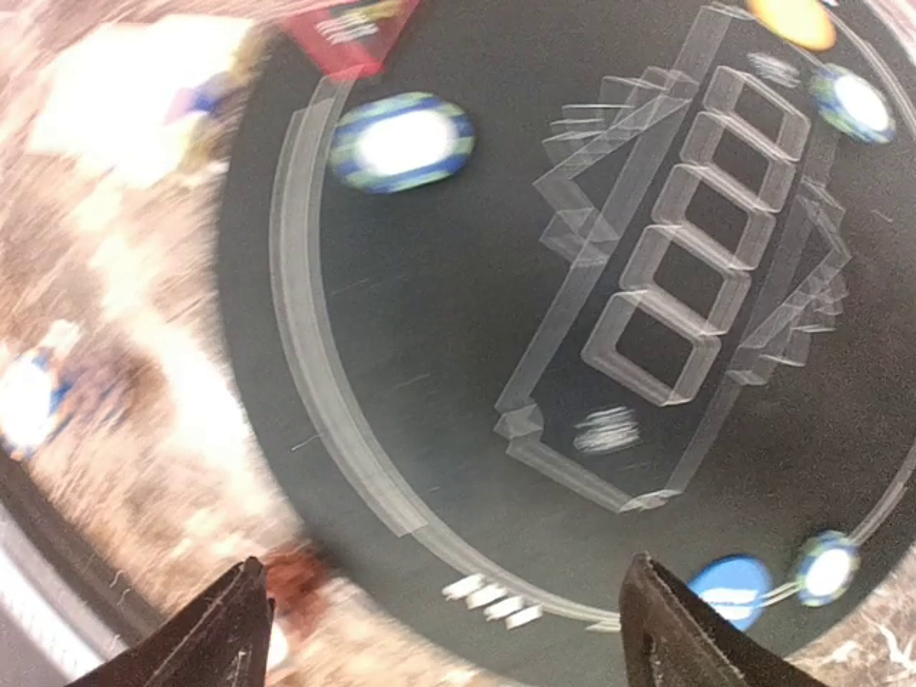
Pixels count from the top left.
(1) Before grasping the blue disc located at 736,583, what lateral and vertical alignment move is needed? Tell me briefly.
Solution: About 14.3 cm right and 10.1 cm down.
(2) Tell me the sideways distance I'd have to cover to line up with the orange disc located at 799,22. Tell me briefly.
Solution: Roughly 20.9 cm right for the orange disc located at 799,22.
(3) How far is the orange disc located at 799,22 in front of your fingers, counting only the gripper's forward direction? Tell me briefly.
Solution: 19.6 cm along the approach axis.
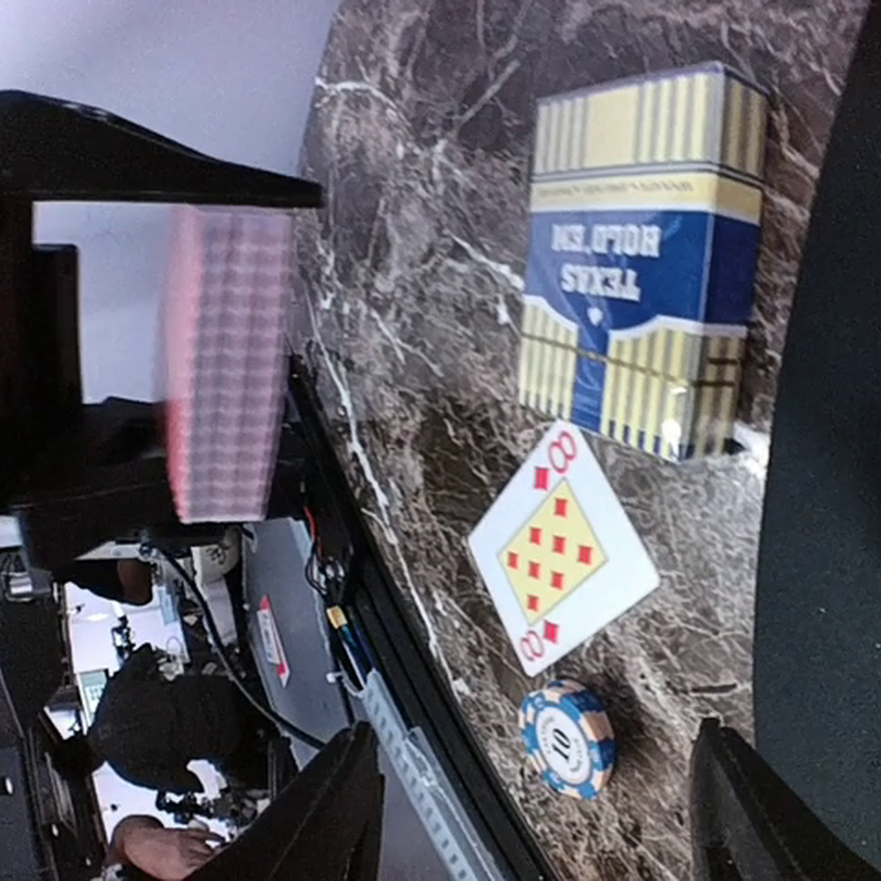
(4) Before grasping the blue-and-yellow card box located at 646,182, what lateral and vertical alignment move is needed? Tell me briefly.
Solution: About 2.5 cm right and 8.3 cm up.
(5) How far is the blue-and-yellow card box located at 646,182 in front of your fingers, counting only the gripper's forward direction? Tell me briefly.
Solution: 8.5 cm along the approach axis.
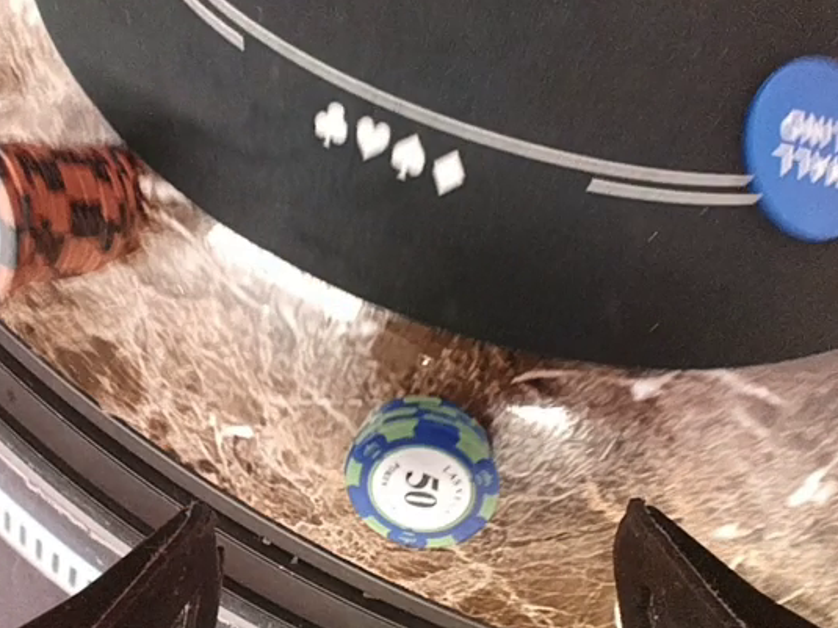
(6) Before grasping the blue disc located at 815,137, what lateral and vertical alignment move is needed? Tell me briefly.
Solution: About 10.4 cm right and 7.1 cm up.
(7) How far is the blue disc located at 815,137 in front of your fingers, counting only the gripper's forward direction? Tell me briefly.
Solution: 5.4 cm along the approach axis.
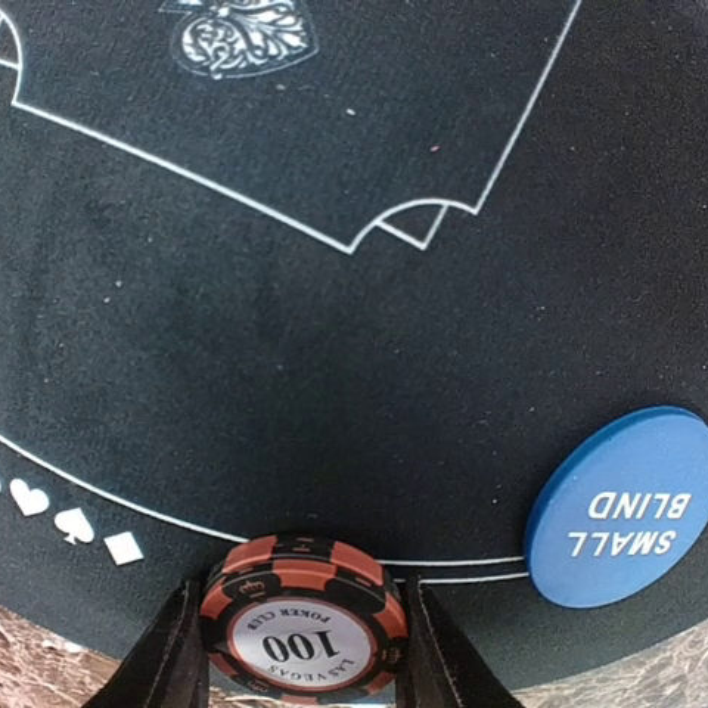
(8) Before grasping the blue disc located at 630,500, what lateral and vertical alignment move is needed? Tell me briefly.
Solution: About 6.4 cm right and 2.7 cm up.
